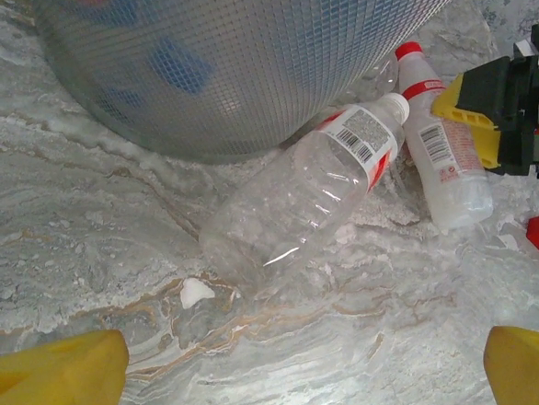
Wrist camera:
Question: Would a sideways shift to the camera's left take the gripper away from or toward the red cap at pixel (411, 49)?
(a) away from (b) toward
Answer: (a) away from

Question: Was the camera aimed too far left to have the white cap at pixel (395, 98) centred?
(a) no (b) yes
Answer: (b) yes

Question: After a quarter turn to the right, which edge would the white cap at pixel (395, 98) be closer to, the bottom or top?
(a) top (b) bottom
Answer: (b) bottom

